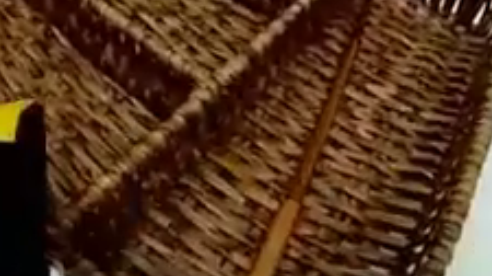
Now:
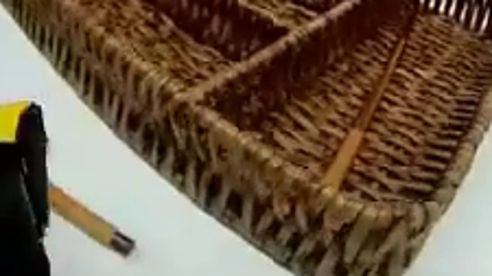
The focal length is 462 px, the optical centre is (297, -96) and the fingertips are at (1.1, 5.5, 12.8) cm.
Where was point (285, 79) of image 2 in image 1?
[197, 143]
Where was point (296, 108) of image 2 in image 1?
[213, 167]
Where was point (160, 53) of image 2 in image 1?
[50, 88]
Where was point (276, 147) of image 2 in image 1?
[188, 231]
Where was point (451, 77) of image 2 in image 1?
[413, 95]
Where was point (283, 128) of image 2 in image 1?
[196, 198]
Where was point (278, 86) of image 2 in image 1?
[189, 152]
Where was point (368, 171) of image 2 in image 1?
[305, 257]
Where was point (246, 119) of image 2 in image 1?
[147, 197]
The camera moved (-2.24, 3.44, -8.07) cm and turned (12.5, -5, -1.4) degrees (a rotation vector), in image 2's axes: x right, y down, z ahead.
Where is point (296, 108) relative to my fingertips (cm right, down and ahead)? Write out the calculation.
Match in image 1: (213, 167)
Lens distortion: too large to triangulate
Estimated depth ≈ 22.1 cm
Right of the camera ≈ -0.1 cm
Down from the camera ≈ 10.5 cm
From the fingertips = (right, down, depth) - fingertips = (-0.1, 10.5, 22.1) - (1.1, 5.5, 12.8) = (-1.2, 5.0, 9.3) cm
Would the fingertips close on that exact spot? no
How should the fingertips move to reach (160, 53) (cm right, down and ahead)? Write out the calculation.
Match in image 1: (50, 88)
Lens distortion: too large to triangulate
Estimated depth ≈ 24.5 cm
Right of the camera ≈ -7.8 cm
Down from the camera ≈ 8.5 cm
From the fingertips = (right, down, depth) - fingertips = (-7.8, 8.5, 24.5) - (1.1, 5.5, 12.8) = (-8.9, 3.0, 11.7) cm
Would the fingertips close on that exact spot? no
